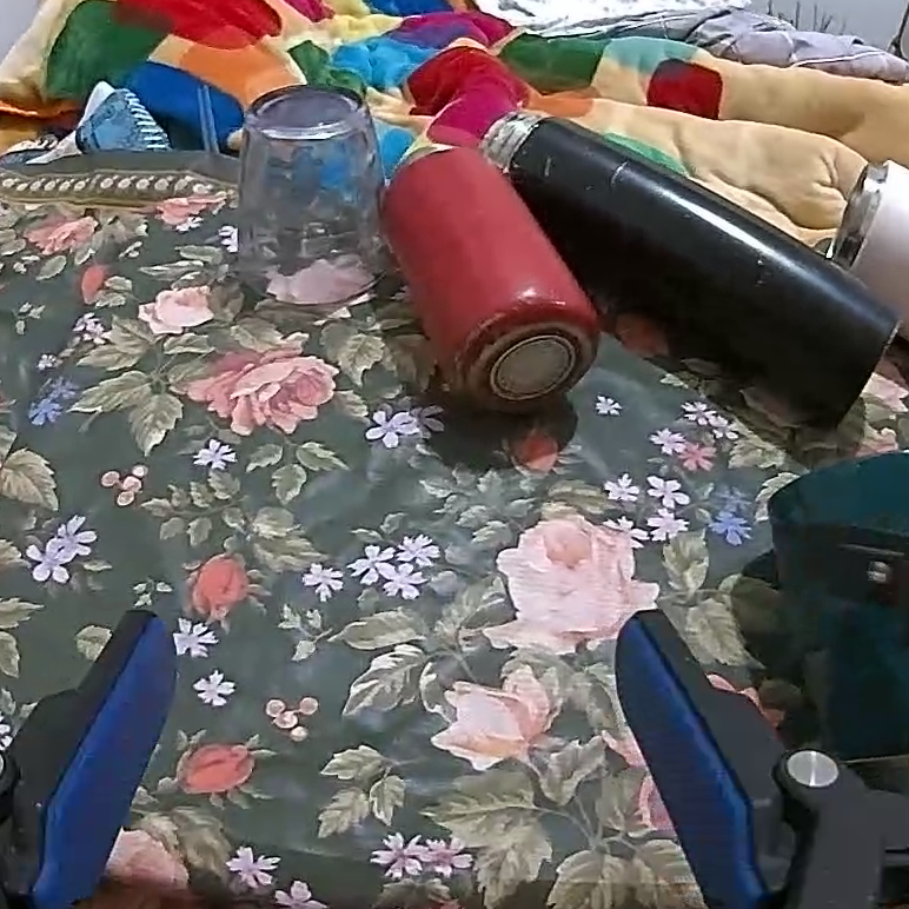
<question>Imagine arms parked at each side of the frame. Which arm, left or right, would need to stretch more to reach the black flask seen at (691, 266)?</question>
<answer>left</answer>
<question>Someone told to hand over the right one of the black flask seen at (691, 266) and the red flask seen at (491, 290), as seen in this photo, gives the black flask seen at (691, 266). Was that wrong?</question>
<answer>no</answer>
